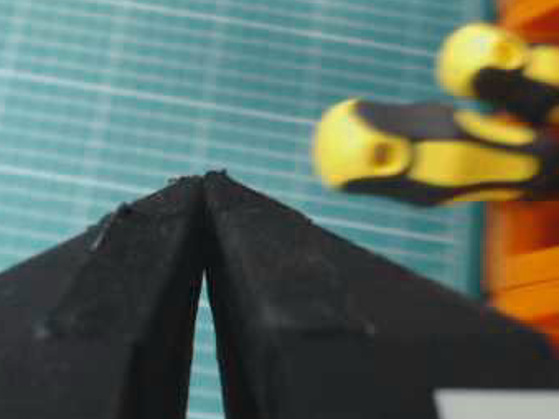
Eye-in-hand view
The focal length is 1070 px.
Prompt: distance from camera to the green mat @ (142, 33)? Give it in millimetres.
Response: Somewhere near 509 millimetres.

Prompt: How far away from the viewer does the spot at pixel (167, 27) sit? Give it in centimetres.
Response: 51.2 centimetres or so.

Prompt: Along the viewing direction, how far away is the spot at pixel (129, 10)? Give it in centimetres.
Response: Around 51.1 centimetres.

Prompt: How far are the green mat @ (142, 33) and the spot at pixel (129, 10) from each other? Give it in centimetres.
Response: They're about 1.4 centimetres apart.

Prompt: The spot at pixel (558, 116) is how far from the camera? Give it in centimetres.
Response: Maybe 33.1 centimetres.

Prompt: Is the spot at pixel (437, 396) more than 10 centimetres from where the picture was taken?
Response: No.

